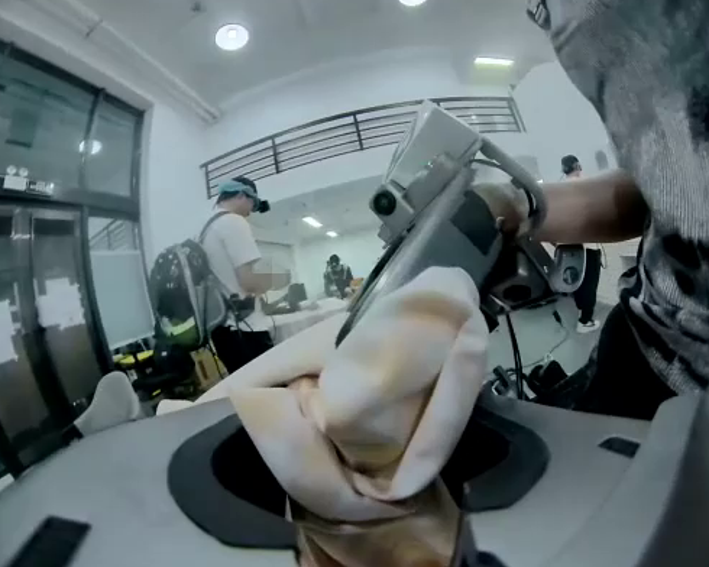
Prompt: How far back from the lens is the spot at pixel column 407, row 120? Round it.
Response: Looks like 125 inches.

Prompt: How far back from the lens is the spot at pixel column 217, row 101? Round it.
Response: Looks like 129 inches.

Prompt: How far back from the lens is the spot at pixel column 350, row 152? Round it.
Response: Looks like 130 inches.

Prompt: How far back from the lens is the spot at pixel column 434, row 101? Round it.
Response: Looks like 119 inches.

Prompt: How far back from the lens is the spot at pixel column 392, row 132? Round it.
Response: Looks like 127 inches.

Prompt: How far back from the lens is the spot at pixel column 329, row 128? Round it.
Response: Looks like 130 inches.

